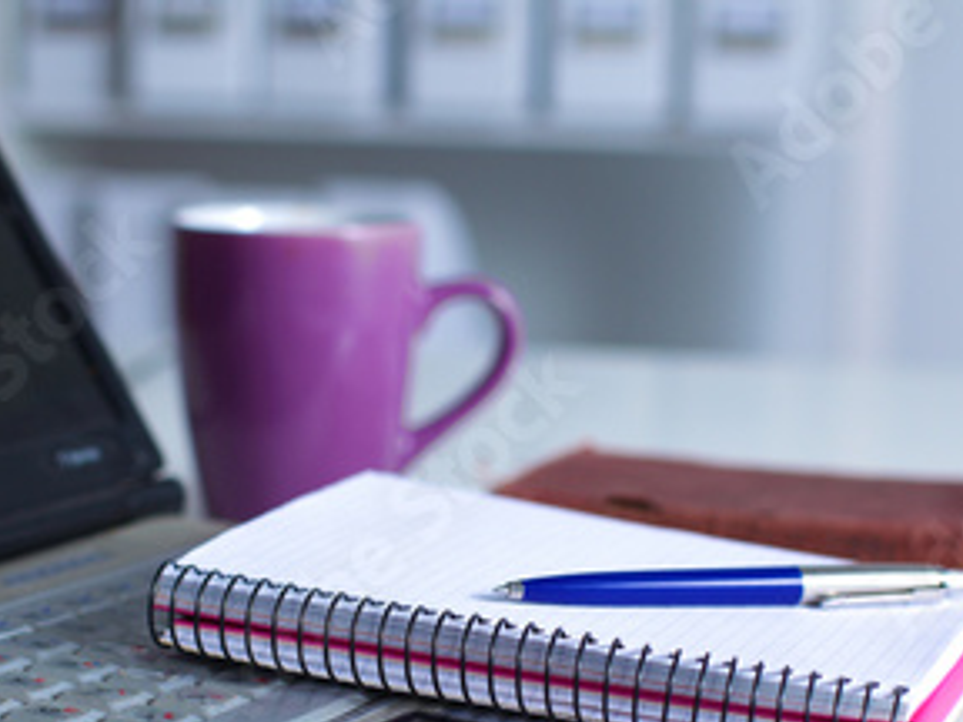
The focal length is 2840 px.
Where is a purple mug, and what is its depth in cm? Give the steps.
Location: (305, 345)
Opposite edges: (215, 516), (376, 218)
Apparent size = sqrt((376 - 215)^2 + (516 - 218)^2) = 339 px
Physical size: about 11.4 cm
Distance from the camera = focal length * physical size / apparent size = 2840 * 11.4 / 339 = 95.5 cm
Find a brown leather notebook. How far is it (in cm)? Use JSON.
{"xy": [827, 516], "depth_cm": 91.1}
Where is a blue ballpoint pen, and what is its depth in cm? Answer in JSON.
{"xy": [740, 586], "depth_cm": 75.5}
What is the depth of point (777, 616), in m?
0.74
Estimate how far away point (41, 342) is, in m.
0.90
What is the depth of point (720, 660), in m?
0.70
